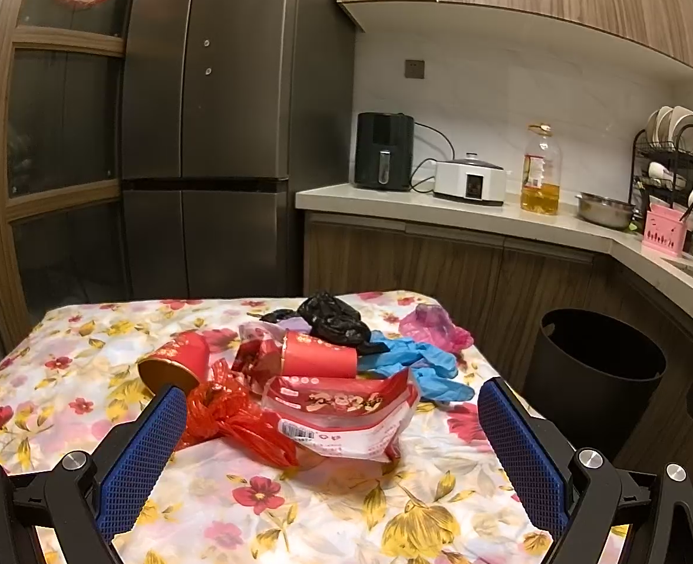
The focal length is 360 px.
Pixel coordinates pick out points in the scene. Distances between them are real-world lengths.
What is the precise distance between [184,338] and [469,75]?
153.2 centimetres

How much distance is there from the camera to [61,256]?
1040 millimetres

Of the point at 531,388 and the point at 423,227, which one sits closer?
the point at 531,388

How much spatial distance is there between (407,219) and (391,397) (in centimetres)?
77.8

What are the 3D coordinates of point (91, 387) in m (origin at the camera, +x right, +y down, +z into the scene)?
(-0.317, 0.132, 0.351)

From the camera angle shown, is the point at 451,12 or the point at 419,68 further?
the point at 419,68

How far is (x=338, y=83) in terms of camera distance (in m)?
1.301

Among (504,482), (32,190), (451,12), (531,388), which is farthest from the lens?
(451,12)

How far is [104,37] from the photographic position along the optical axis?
2.992 ft

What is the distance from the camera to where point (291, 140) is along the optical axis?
1025mm

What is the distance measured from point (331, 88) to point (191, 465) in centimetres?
131.7

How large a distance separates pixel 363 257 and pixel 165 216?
710 millimetres

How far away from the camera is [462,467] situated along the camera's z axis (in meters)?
0.321

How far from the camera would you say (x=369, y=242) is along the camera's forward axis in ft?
3.632

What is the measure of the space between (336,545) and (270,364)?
201mm

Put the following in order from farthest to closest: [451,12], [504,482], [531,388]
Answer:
[451,12] → [531,388] → [504,482]

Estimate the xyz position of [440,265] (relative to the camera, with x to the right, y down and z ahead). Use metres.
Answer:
(0.284, -0.049, 1.061)

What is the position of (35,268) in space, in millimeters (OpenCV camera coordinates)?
(-1103, -54, 918)

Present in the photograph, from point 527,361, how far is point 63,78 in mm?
1939

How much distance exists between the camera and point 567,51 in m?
1.113

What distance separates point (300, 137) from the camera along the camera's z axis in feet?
3.523

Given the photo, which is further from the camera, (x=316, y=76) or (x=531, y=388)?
(x=316, y=76)

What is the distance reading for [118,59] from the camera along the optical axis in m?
1.051
